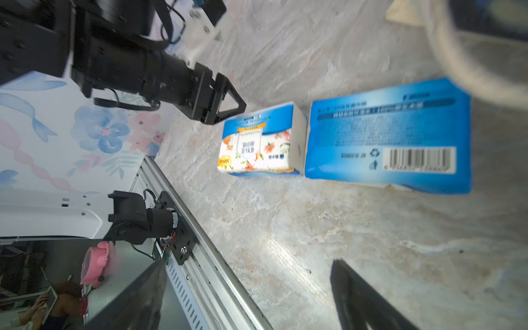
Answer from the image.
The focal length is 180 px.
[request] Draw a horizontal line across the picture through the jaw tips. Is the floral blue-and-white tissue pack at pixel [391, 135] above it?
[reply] yes
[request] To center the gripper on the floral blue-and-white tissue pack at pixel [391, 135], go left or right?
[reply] right
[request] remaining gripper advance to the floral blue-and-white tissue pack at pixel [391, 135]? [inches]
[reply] 4.4 inches
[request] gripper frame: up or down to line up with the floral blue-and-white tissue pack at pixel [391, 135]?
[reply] up
